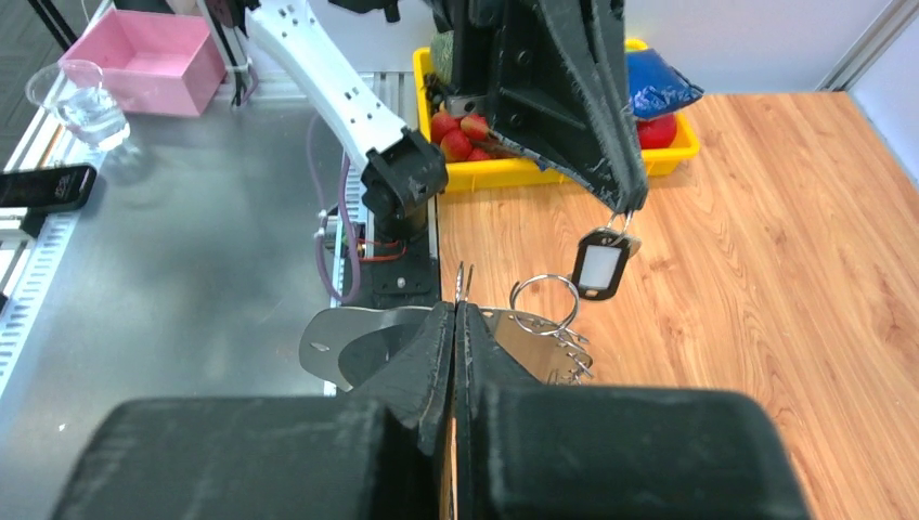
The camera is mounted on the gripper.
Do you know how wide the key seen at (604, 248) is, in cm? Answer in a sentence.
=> Edge to edge, the key seen at (604, 248) spans 2.3cm.
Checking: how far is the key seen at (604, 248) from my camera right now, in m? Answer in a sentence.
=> The key seen at (604, 248) has a depth from the camera of 0.201m.
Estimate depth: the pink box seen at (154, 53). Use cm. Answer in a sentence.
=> The pink box seen at (154, 53) has a depth from the camera of 75.8cm.
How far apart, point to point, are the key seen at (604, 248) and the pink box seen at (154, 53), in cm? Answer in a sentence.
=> The distance separating the key seen at (604, 248) and the pink box seen at (154, 53) is roughly 85.7cm.
